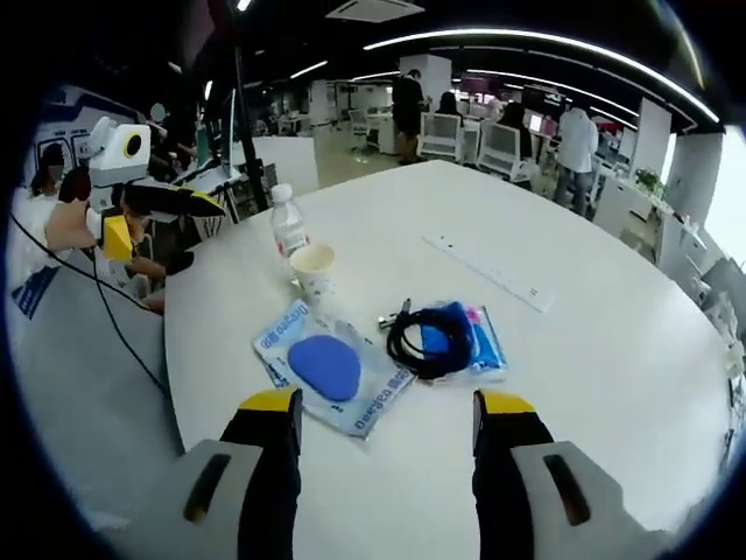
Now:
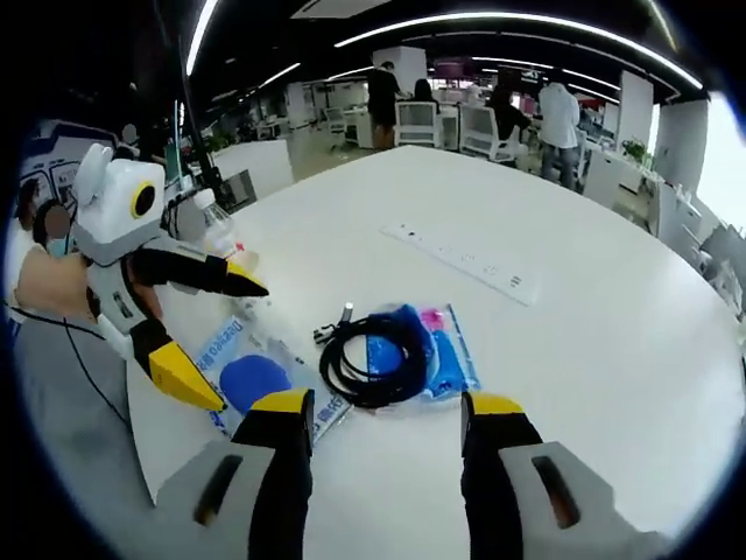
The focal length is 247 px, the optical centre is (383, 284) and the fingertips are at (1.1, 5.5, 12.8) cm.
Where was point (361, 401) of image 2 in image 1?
[420, 374]
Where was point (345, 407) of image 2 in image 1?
[411, 377]
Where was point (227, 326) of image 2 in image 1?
[294, 309]
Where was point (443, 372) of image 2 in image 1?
[482, 355]
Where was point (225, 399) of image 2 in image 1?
[292, 373]
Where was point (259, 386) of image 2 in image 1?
[330, 361]
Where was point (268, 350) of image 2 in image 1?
[336, 331]
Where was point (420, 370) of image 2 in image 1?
[465, 352]
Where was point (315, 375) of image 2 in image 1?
[381, 353]
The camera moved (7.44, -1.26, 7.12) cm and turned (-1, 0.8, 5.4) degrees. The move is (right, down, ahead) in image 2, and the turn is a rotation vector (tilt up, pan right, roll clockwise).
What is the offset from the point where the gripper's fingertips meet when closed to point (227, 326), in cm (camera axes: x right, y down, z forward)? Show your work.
In image 1: (294, 309)
Lens distortion: too large to triangulate
Estimated depth ≈ 28.1 cm
Right of the camera ≈ -21.0 cm
Down from the camera ≈ 5.6 cm
Offset = (right, down, depth) - fingertips = (-21.0, 5.6, 28.1) - (1.1, 5.5, 12.8) = (-22.1, 0.1, 15.3) cm
Between the fingers? no
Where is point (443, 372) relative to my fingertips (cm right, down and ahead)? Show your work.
In image 1: (482, 355)
Lens distortion: too large to triangulate
Estimated depth ≈ 22.6 cm
Right of the camera ≈ 5.8 cm
Down from the camera ≈ 8.6 cm
Offset = (right, down, depth) - fingertips = (5.8, 8.6, 22.6) - (1.1, 5.5, 12.8) = (4.7, 3.1, 9.8) cm
Between the fingers? no
